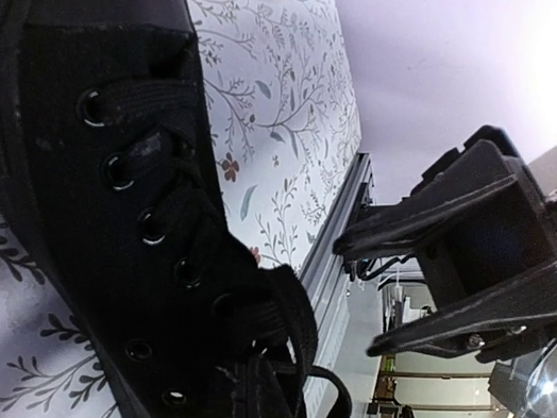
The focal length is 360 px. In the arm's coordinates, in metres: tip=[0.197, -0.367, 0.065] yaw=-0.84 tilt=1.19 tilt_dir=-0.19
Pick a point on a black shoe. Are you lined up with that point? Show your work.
Black shoe: pixel (89, 120)
Going straight down, the gripper lands at: (208, 366)
Error right in the picture ≈ -0.041 m
Error up in the picture ≈ 0.064 m
Picture right, in the arm's axes = (cos(yaw), sin(yaw)) = (cos(-0.84), sin(-0.84)) = (0.667, -0.745)
Picture up, in the arm's axes = (-sin(yaw), cos(yaw)) = (0.745, 0.667)
Move = error right × picture right + error up × picture up = -0.041 × (0.667, -0.745) + 0.064 × (0.745, 0.667) = (0.020, 0.073) m
Goal = tip + move = (0.197, -0.367) + (0.020, 0.073) = (0.217, -0.294) m
Length of the move = √(0.020² + 0.073²) = 0.076 m
Lined up (within 0.02 m)? 0.076 ≥ 0.02, so no
